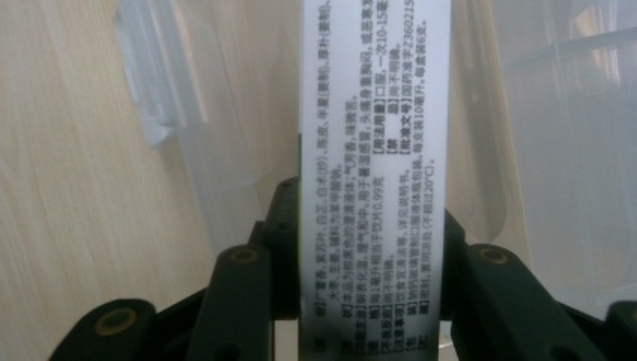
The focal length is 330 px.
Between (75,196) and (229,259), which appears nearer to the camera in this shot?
(229,259)

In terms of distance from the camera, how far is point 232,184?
0.234 metres

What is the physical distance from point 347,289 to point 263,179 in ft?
0.572

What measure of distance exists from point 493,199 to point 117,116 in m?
0.279

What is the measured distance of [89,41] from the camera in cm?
21.4

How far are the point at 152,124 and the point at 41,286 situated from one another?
5.68 inches

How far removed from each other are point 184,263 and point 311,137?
0.693 feet

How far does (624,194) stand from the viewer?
0.257 m

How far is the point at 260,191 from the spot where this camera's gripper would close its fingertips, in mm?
133

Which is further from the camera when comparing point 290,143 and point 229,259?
point 290,143

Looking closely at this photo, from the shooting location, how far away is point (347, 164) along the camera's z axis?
0.066 metres

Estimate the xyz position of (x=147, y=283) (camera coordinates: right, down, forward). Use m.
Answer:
(-0.125, 0.076, 0.239)

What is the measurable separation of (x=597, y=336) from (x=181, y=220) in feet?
0.755

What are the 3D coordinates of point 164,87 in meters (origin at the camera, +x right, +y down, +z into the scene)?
(-0.104, -0.063, 0.221)

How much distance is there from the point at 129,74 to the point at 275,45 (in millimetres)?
99

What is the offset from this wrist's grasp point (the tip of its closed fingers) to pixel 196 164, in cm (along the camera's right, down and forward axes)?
(-9.5, -1.7, 11.8)

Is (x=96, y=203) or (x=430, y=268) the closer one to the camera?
(x=430, y=268)

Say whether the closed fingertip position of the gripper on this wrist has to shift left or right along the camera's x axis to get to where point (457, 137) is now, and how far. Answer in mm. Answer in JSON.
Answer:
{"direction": "right", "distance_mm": 94}

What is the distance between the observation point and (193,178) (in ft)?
0.759

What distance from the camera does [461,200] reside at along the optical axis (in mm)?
248

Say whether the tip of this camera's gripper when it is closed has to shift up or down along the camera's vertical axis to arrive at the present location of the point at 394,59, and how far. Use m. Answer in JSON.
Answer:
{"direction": "up", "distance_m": 0.030}

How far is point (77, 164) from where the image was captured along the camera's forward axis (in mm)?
225

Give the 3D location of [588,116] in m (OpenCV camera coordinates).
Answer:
(0.204, -0.048, 0.245)

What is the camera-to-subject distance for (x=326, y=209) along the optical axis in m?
0.067

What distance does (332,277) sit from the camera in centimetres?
6.8
